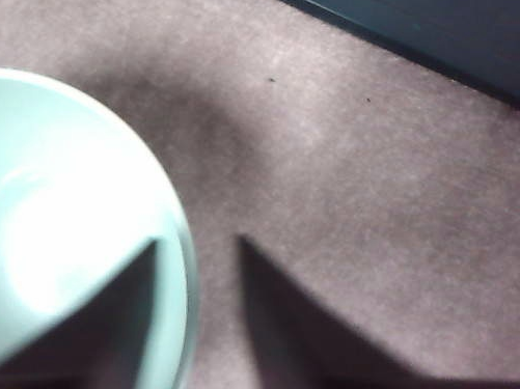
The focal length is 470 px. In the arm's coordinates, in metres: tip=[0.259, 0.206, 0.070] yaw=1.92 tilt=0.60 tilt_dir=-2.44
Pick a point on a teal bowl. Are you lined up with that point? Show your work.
Teal bowl: at (8, 194)
Spot straight below the gripper: (199, 251)
Gap right in the picture ≈ -0.076 m
Gap up in the picture ≈ 0.017 m
Picture right, in the arm's axes = (cos(yaw), sin(yaw)) = (cos(1.92), sin(1.92)) = (-0.342, 0.940)
Picture up, in the arm's axes = (-sin(yaw), cos(yaw)) = (-0.940, -0.342)
Move = gap right · picture right + gap up · picture up = -0.076 · (-0.342, 0.940) + 0.017 · (-0.940, -0.342) = (0.010, -0.077) m
New position = tip + move = (0.259, 0.206) + (0.010, -0.077) = (0.269, 0.129) m
Length of the move = √(0.010² + (-0.077)²) = 0.078 m
Lined up (within 0.02 m)? 0.078 ≥ 0.02, so no
